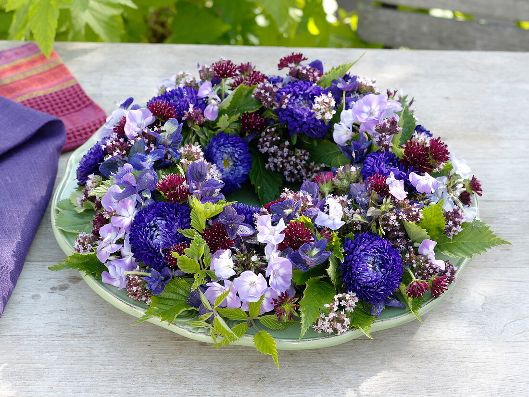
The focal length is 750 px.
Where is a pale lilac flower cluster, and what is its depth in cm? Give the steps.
Location: (337, 314)
Edge pixels: (321, 333), (354, 293)
Apparent size = sqrt((354 - 321)^2 + (333 - 293)^2) = 52 px
Physical size ≈ 3.8 cm
Depth = focal length * physical size / apparent size = 750 * 3.8 / 52 = 54.8 cm
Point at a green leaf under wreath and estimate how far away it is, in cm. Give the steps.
Location: (469, 241)
Edge pixels: (435, 247), (510, 242)
Apparent size = sqrt((510 - 435)^2 + (247 - 242)^2) = 75 px
Physical size ≈ 6.0 cm
Depth = focal length * physical size / apparent size = 750 * 6.0 / 75 = 60.0 cm
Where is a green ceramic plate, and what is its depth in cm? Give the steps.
Location: (200, 334)
Edge pixels: (57, 239), (413, 318)
Apparent size = sqrt((413 - 57)^2 + (318 - 239)^2) = 365 px
Physical size ≈ 28.1 cm
Depth = focal length * physical size / apparent size = 750 * 28.1 / 365 = 57.7 cm
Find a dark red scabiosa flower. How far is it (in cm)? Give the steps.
Location: (295, 236)
Edge pixels: (278, 247), (308, 228)
Apparent size = sqrt((308 - 278)^2 + (247 - 228)^2) = 36 px
Physical size ≈ 2.7 cm
Depth = focal length * physical size / apparent size = 750 * 2.7 / 36 = 56.3 cm
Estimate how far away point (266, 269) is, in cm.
55.3
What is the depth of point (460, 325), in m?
0.633
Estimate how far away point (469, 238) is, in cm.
59.9
